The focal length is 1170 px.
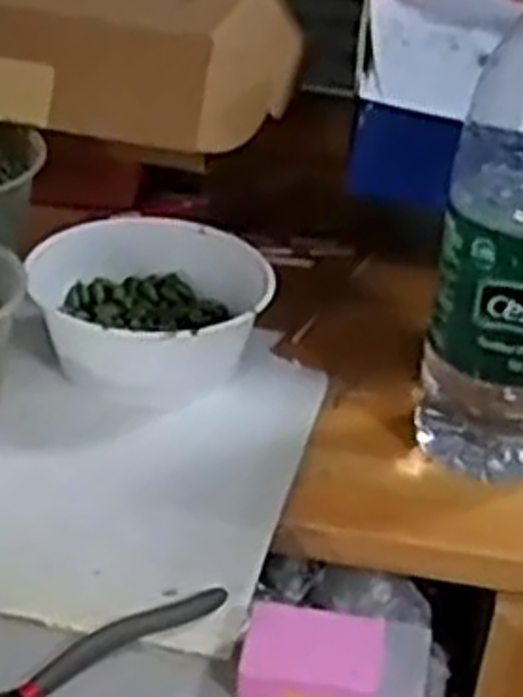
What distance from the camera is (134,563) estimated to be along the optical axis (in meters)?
0.681

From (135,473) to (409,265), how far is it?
38.2 centimetres

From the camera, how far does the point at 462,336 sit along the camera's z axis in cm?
73.0

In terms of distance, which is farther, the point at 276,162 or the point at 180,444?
the point at 276,162

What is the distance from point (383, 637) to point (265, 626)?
0.214 feet

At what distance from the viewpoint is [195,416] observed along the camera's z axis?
2.602 feet

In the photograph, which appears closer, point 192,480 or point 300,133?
point 192,480

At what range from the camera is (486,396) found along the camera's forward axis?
745mm

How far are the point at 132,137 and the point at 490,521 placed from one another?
1.384 ft

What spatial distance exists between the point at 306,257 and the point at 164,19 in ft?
0.845

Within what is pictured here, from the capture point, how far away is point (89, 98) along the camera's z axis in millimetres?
948

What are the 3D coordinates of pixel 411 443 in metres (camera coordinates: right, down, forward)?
(0.104, 0.065, 0.802)

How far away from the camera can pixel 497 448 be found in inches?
30.59

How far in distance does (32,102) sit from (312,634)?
51.3 cm

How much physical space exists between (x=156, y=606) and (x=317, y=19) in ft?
2.254

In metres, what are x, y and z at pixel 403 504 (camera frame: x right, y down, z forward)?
(0.093, 0.102, 0.751)

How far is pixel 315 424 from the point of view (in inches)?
32.39

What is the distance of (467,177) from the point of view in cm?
72.0

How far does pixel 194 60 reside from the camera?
924 millimetres

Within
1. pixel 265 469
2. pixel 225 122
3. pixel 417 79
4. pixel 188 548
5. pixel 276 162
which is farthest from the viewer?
pixel 276 162

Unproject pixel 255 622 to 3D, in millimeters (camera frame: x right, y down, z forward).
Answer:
(-3, 148, 619)

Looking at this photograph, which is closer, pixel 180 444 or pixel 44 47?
pixel 180 444

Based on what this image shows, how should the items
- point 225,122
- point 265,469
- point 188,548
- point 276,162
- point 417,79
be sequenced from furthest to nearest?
point 276,162, point 417,79, point 225,122, point 265,469, point 188,548
